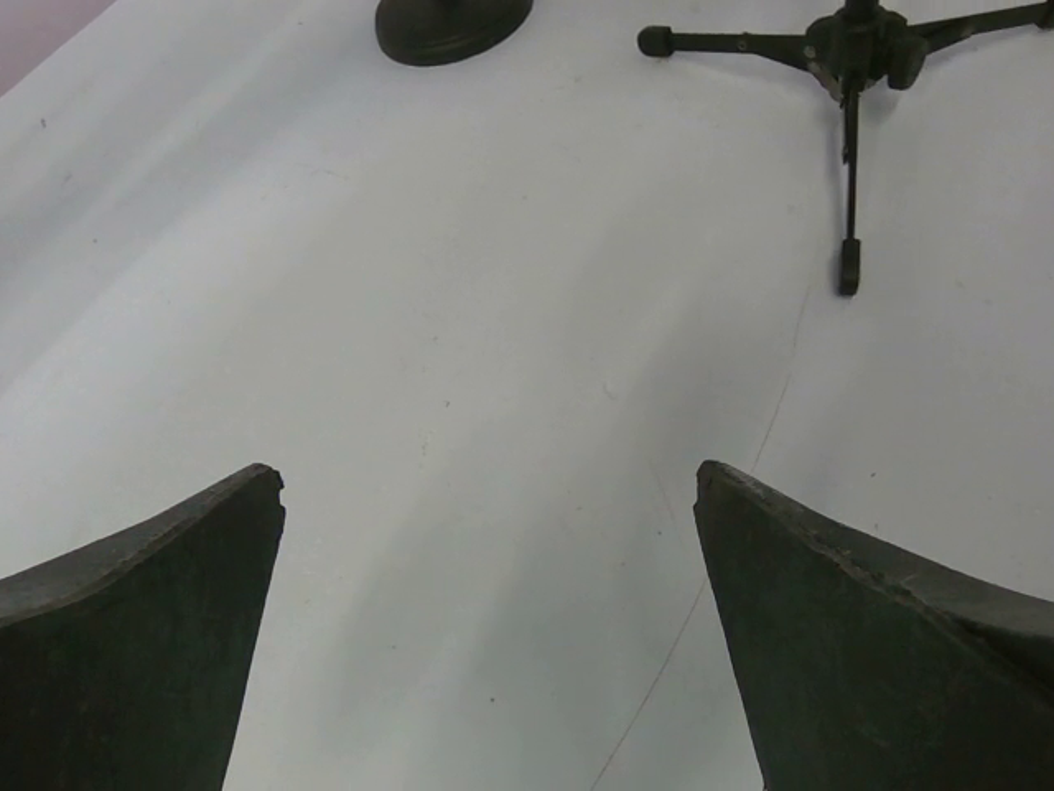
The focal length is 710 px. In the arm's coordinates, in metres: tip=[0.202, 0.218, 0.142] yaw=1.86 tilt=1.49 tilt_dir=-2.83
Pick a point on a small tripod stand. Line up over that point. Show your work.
Small tripod stand: pixel (860, 48)
Spot straight below the gripper: (589, 643)
Error right in the picture: about 0.149 m
Error up in the picture: about 0.239 m
Picture right, in the arm's axes = (cos(yaw), sin(yaw)) = (cos(1.86), sin(1.86)) = (-0.285, 0.958)
Picture up, in the arm's axes = (-sin(yaw), cos(yaw)) = (-0.958, -0.285)
Move = error right * picture right + error up * picture up = 0.149 * (-0.285, 0.958) + 0.239 * (-0.958, -0.285) = (-0.271, 0.075) m
Goal = tip + move = (0.202, 0.218) + (-0.271, 0.075) = (-0.069, 0.293) m
Length of the move = sqrt((-0.271)^2 + 0.075^2) = 0.281 m
Lined up to begin with (within 0.02 m)? 0.281 >= 0.02, so no
